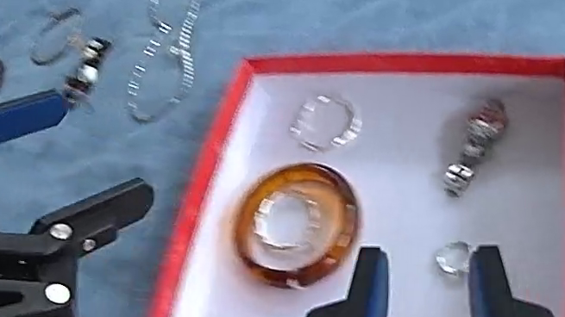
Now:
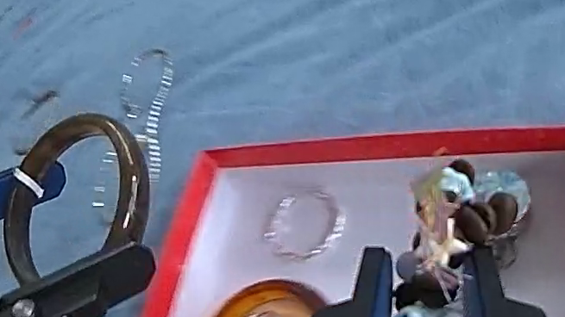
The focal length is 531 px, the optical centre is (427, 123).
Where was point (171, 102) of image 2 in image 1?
[200, 22]
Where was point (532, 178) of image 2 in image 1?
[510, 96]
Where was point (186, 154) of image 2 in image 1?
[218, 66]
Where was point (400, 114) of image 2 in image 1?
[406, 43]
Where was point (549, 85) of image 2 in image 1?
[526, 32]
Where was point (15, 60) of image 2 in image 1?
out of view
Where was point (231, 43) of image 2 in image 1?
out of view
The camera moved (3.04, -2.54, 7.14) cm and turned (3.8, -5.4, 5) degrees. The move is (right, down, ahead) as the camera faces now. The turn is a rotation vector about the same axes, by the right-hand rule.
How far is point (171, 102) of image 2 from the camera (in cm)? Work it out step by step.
Same point in image 1: (200, 22)
Lens distortion: too large to triangulate
Estimated depth ≈ 34.8 cm
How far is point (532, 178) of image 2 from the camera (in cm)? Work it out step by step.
Same point in image 1: (510, 96)
Lens distortion: small
With the camera's turn undone = (510, 96) rotated by (-3.8, 5.4, -5) degrees = (561, 122)
Disparity in y = 122 - 178 = -56 px
Pixels from centre = 122 - 123 = -1 px
Depth = (focal length · move down - pixels from centre · move ahead) / disparity = (531 · (-2.54) - (-1) · 7.14) / (-56) = (-1348.74 - (-7.14)) / (-56) = -1341.6 / (-56) = 24.0 cm
